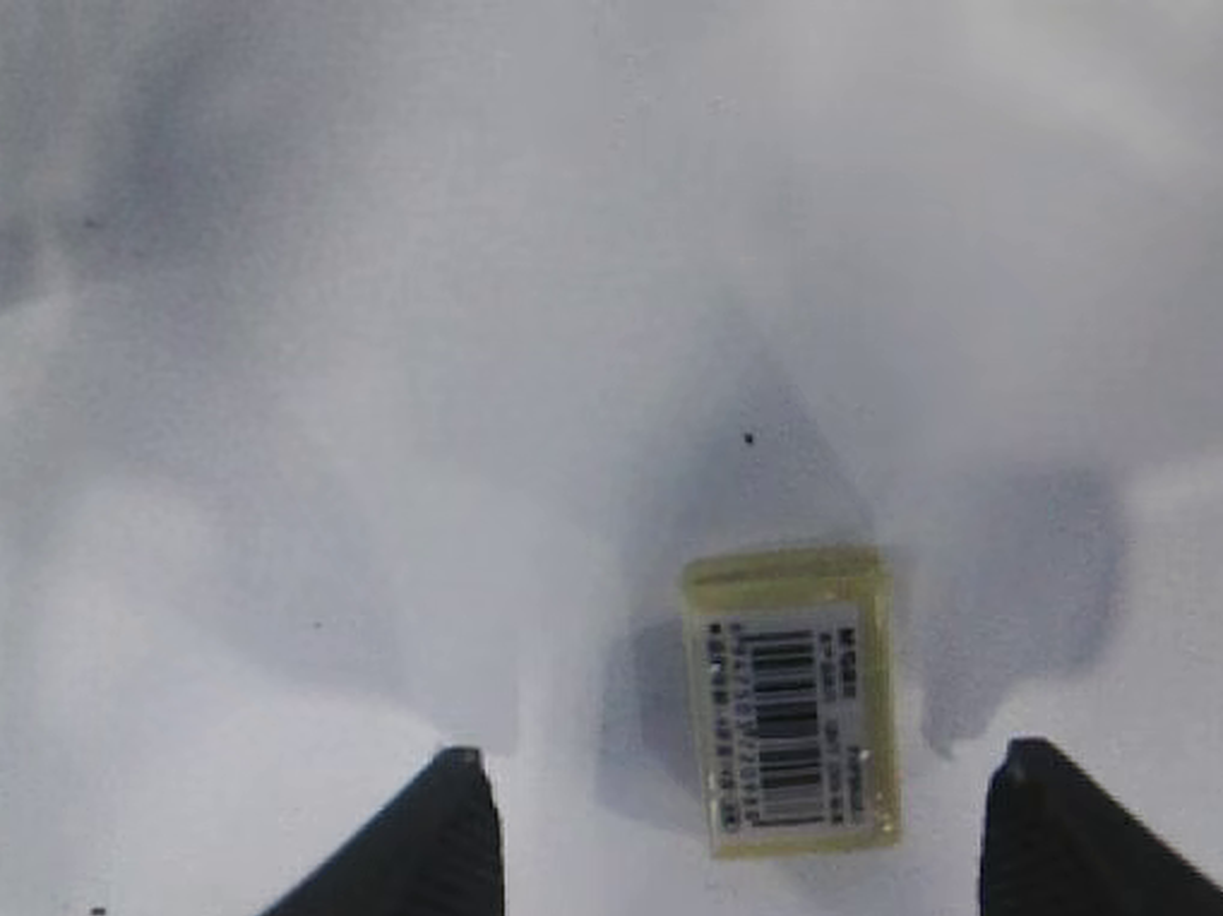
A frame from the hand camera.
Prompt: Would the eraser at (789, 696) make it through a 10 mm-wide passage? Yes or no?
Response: No

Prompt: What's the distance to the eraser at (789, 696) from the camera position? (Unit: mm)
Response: Around 126 mm.

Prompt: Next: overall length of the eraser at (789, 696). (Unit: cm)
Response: I'd guess 3.3 cm.

